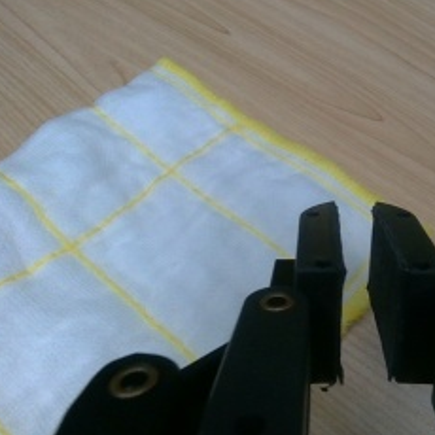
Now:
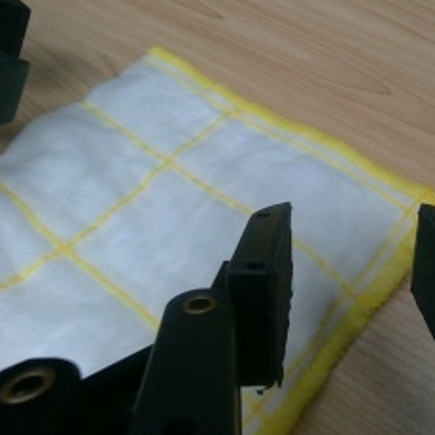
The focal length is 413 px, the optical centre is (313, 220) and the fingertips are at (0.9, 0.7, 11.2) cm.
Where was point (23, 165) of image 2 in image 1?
[35, 165]
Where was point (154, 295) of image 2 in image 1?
[152, 296]
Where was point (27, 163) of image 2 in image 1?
[39, 164]
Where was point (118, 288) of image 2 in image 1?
[119, 287]
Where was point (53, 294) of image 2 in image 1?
[59, 289]
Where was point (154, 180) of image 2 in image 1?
[157, 188]
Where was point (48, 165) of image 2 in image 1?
[59, 167]
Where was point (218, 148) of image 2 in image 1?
[219, 161]
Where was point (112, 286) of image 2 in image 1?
[114, 285]
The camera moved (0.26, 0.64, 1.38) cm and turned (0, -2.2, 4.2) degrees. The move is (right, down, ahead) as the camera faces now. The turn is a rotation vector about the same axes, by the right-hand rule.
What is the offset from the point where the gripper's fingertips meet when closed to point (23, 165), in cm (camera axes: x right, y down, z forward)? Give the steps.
Match in image 1: (35, 165)
Lens distortion: small
With the camera's turn undone = (35, 165) rotated by (0, 2.2, -4.2) degrees = (54, 186)
Disparity in x = 54 - 23 = 31 px
Pixels from centre = 54 - 313 = -259 px
Depth = (focal length * move right - pixels from centre * move ahead) / disparity = (413 * 0.26 - (-259) * 1.38) / 31 = (107.38 - (-357.42)) / 31 = 464.8 / 31 = 15.0 cm
Right of the camera = (x - centre x) * depth / focal length = (23 - 313) * 15.0 / 413 = -10.5 cm
Down from the camera = (y - centre y) * depth / focal length = (165 - 220) * 15.0 / 413 = -2.0 cm
From the fingertips = (right, down, depth) - fingertips = (-10.5, -2.0, 15.0) - (0.9, 0.7, 11.2) = (-11.4, -2.7, 3.8) cm
Is that point where the fingertips would close? no
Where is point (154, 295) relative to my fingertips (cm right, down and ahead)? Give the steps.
Match in image 1: (152, 296)
Lens distortion: small
With the camera's turn undone = (152, 296) rotated by (0, 2.2, -4.2) degrees = (176, 306)
Disparity in x = 176 - 154 = 22 px
Pixels from centre = 176 - 313 = -137 px
Depth = (focal length * move right - pixels from centre * move ahead) / disparity = (413 * 0.26 - (-137) * 1.38) / 22 = (107.38 - (-189.06)) / 22 = 296.44 / 22 = 13.5 cm
Right of the camera = (x - centre x) * depth / focal length = (154 - 313) * 13.5 / 413 = -5.2 cm
Down from the camera = (y - centre y) * depth / focal length = (295 - 220) * 13.5 / 413 = 2.5 cm
From the fingertips = (right, down, depth) - fingertips = (-5.2, 2.5, 13.5) - (0.9, 0.7, 11.2) = (-6.1, 1.8, 2.3) cm
Is that point where the fingertips would close? no
